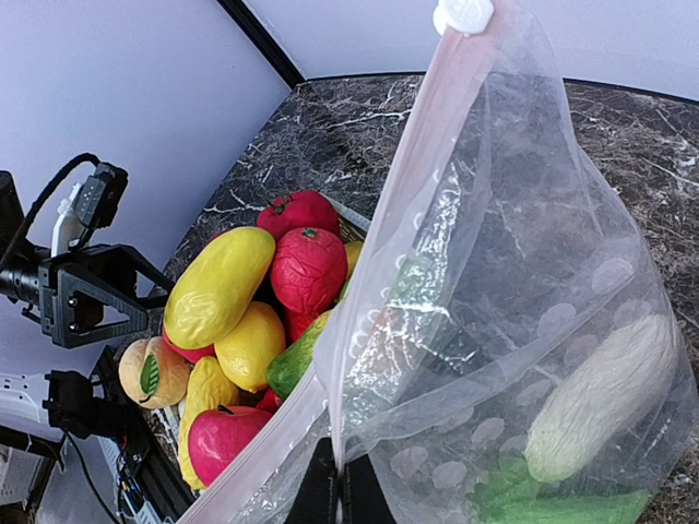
Is the spot at [612, 272] at less than 360 millimeters from the camera? Yes or no? Answer: Yes.
Distance from camera to the spot at [496, 403] minus distance to the spot at [379, 288]: what is it? Reply in plain English. Answer: The spot at [496, 403] sits 108 millimeters further back.
Depth comparison between the spot at [351, 223] and the spot at [577, 419]: which is farther? Reply in plain English. Answer: The farther one is the spot at [351, 223].
Not the pixel distance, the real one: how far is the spot at [379, 288] from the spot at [496, 403]? Reply in plain English. Answer: Approximately 161 millimeters.
Guess how far the spot at [197, 383] is from the lens. Reply in plain English. Answer: The spot at [197, 383] sits about 296 millimeters away.
Work out how far the spot at [476, 445] is from the camera's viewpoint. Reply in plain English. Answer: It's roughly 203 millimeters from the lens.
